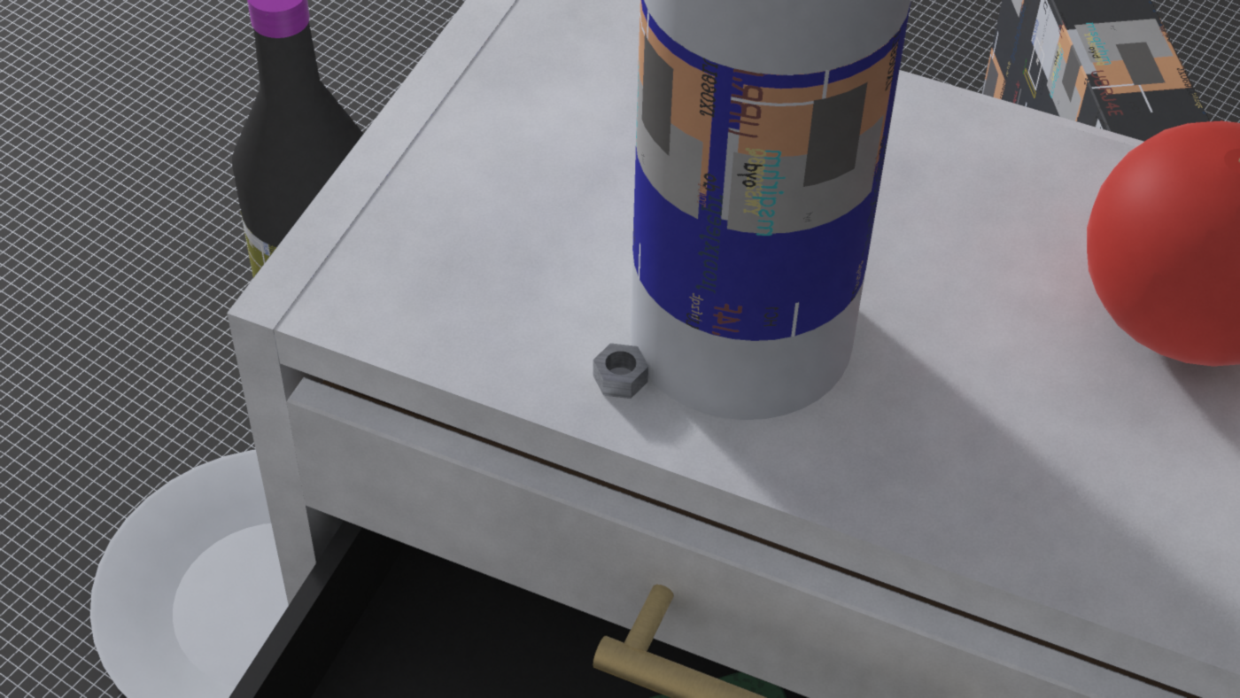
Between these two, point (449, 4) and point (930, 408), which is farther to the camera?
point (449, 4)

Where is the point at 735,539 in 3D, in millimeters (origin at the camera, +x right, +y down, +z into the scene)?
(38, 62, 626)

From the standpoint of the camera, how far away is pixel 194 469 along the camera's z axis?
3.711 ft

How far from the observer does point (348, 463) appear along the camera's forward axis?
0.674 metres

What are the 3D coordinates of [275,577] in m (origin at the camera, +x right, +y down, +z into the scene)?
(-0.198, 0.131, 1.104)

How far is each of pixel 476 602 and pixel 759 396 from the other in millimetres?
206

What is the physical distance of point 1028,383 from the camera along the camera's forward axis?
2.116 feet

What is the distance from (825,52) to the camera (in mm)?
515

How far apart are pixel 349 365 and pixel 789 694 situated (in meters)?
0.229

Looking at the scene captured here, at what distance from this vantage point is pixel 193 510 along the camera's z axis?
1.122 m

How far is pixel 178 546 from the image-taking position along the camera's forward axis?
1110mm

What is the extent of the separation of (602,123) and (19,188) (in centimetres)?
70.9

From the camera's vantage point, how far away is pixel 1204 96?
1388 millimetres

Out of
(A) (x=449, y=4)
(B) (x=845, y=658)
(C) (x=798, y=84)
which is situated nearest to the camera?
(C) (x=798, y=84)

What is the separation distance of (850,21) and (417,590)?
1.178 feet

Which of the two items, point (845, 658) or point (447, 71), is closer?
point (845, 658)

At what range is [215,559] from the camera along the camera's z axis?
1111mm

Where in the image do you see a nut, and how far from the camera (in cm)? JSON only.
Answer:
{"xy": [620, 360], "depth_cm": 64.4}
